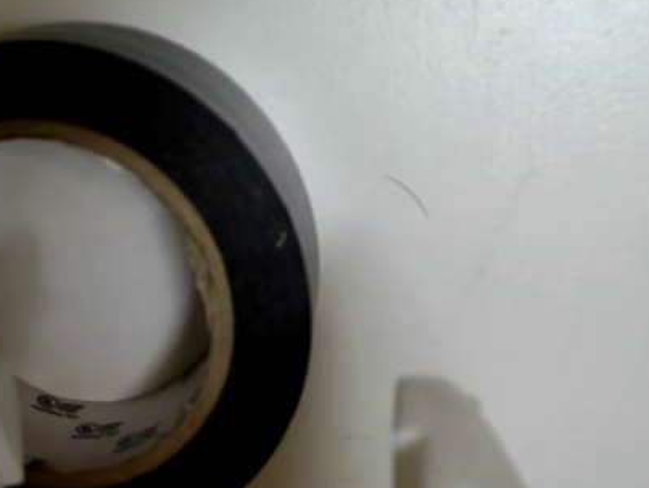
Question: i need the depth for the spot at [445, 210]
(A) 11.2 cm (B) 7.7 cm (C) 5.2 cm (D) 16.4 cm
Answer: A

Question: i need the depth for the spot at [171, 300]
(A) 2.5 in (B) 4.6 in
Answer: B

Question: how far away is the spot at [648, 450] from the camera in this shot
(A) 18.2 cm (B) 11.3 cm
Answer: B

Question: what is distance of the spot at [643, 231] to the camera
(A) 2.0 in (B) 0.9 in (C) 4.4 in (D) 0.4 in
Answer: C

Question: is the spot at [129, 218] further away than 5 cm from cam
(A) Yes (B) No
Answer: A

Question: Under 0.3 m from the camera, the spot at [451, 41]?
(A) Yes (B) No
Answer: A

